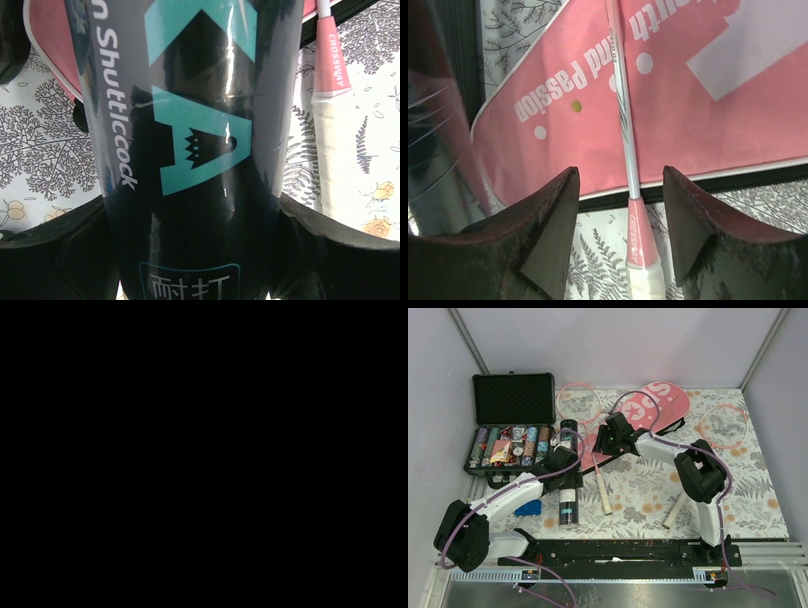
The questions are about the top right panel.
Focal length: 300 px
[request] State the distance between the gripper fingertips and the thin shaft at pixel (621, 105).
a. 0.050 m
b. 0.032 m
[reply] a
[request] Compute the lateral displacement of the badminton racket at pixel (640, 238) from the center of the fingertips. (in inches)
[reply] Right by 0.5 in.
